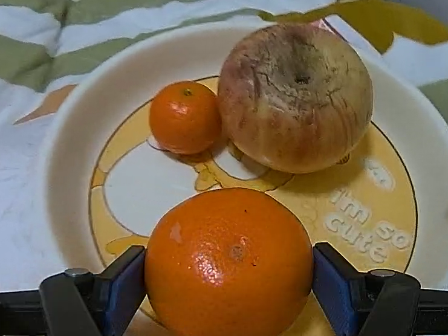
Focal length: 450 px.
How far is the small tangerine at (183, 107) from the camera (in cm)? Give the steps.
True size ~ 3.7 cm
Endpoints: (181, 81), (187, 157)
Size in the image = sqrt((187 - 181)**2 + (157 - 81)**2) = 76 px
Distance from the camera = focal length * true size / size in the image = 450 * 3.7 / 76 = 21.9 cm
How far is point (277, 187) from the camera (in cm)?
22.2
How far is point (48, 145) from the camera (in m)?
0.20
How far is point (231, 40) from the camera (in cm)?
25.7
